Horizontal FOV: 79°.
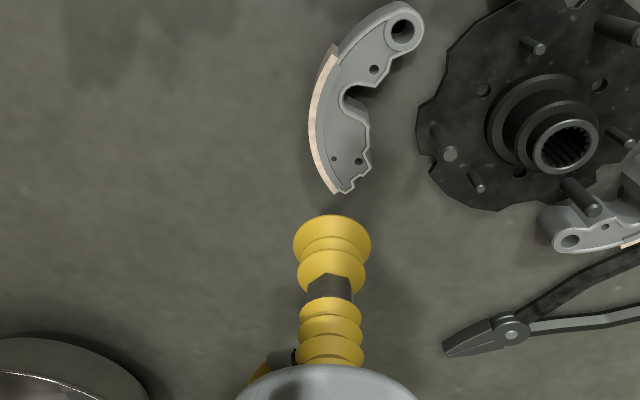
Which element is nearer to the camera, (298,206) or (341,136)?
(341,136)

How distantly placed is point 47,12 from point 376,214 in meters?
0.170

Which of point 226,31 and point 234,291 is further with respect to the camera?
point 234,291

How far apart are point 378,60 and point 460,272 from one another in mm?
138

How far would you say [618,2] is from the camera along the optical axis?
14.4 cm

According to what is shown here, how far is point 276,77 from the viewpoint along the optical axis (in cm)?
16.8

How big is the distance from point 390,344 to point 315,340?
19.7cm

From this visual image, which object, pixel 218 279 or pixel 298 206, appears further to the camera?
pixel 218 279

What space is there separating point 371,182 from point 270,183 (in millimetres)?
51

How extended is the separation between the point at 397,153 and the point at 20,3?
170mm

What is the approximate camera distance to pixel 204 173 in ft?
0.643

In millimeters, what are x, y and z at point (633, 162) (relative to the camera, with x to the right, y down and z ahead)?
(146, -17, 181)

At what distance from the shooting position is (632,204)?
0.186 m

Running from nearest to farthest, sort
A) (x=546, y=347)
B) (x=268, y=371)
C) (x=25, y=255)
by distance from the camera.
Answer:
(x=268, y=371) → (x=25, y=255) → (x=546, y=347)

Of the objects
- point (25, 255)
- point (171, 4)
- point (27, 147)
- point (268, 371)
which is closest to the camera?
point (268, 371)

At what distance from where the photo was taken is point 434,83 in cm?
16.7

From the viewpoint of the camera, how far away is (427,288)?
23.4 centimetres

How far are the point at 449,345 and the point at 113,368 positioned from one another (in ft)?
0.745

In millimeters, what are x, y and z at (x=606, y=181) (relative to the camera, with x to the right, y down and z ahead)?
(140, -9, 189)

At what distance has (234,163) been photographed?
0.192 meters

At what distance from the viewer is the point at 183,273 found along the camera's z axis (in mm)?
235

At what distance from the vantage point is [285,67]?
165 mm

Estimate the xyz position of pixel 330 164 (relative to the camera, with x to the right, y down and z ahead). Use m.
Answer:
(0.005, -0.015, 0.168)
